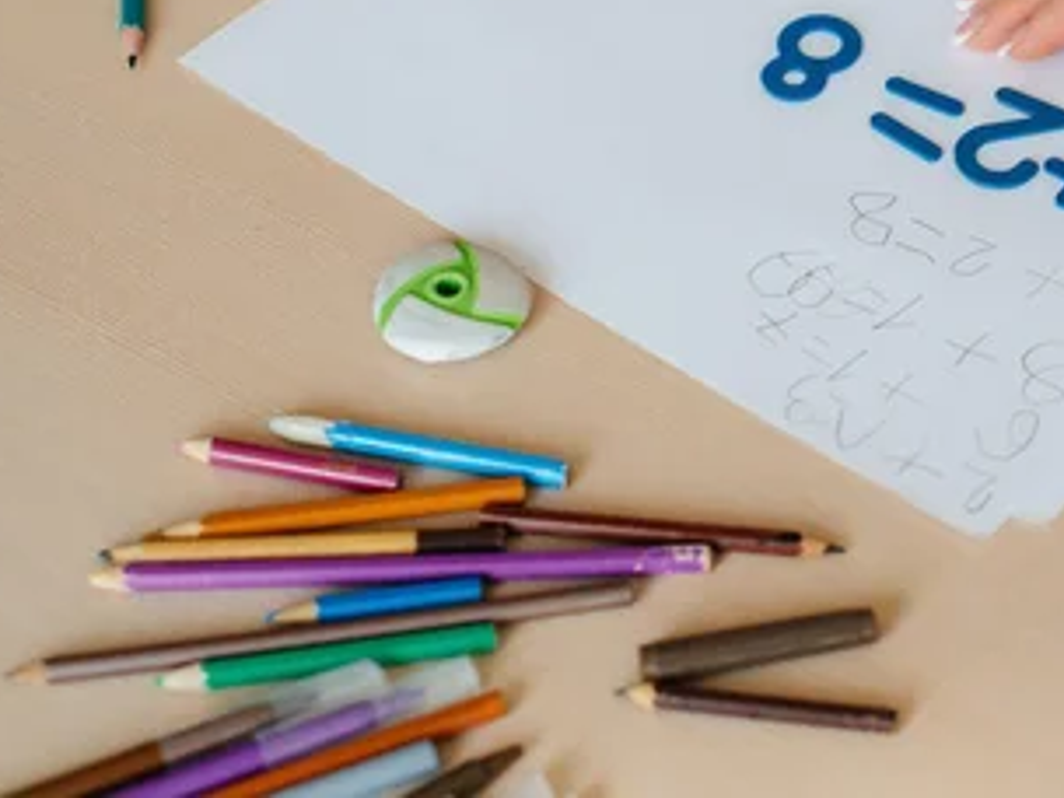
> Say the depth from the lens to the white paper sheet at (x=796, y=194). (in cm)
87.9 cm
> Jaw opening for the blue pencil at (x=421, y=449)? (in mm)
7 mm
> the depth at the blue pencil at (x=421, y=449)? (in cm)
81.1 cm
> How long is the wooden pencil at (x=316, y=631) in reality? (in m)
0.151 m
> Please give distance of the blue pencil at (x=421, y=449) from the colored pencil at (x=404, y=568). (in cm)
3.5 cm
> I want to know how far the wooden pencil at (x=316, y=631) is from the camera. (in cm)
77.8 cm
